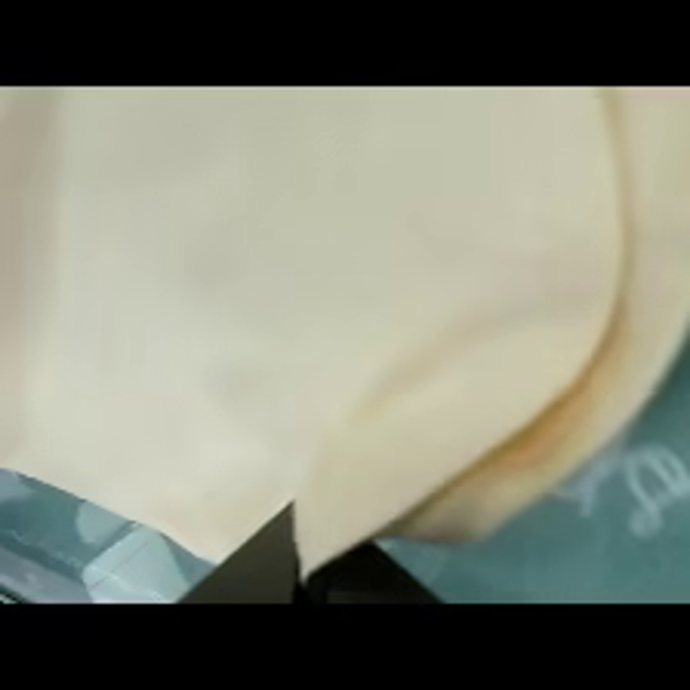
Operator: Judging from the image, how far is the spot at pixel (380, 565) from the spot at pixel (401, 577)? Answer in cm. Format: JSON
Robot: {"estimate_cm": 0.7}
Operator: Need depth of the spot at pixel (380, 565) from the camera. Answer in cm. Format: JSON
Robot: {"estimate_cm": 14.8}
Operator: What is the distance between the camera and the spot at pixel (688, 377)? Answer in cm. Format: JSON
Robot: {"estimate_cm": 14.1}
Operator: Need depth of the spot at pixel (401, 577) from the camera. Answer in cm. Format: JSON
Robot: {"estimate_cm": 14.2}
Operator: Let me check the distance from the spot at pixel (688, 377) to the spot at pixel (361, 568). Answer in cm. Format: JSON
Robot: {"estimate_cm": 7.6}
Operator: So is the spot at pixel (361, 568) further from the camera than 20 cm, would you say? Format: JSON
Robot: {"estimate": false}
